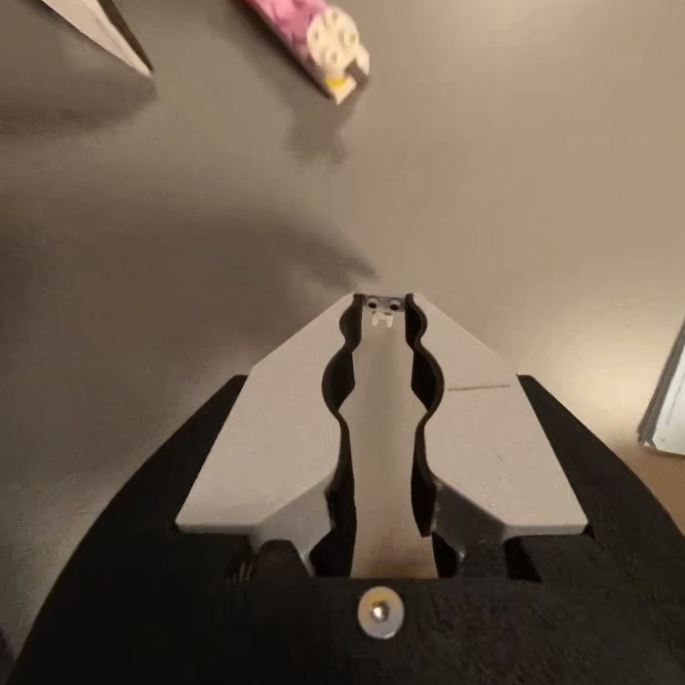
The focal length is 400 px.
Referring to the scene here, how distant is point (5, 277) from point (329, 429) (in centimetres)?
16.6

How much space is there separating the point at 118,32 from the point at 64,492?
0.18 m

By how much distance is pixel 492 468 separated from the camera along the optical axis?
0.07m

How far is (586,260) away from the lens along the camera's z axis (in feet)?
0.52

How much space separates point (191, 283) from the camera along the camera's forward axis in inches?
6.76

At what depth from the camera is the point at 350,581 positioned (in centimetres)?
5.4

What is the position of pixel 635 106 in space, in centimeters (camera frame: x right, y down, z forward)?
(11.5, -9.2, 14.3)

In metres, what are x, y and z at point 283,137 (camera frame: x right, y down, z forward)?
(-0.021, -0.079, 0.156)

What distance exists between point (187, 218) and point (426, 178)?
0.315 feet

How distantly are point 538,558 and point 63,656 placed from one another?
0.209 ft

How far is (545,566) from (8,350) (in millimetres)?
211

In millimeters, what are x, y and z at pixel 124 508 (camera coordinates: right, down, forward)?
(-35, 27, 72)

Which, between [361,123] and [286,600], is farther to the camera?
[361,123]

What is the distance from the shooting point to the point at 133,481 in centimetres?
7.6

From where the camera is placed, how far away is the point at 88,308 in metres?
0.18

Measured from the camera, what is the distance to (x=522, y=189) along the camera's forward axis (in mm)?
153

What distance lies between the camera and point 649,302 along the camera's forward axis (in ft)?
0.52

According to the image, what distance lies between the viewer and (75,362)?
18.3 cm

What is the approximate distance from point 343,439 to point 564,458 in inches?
1.64
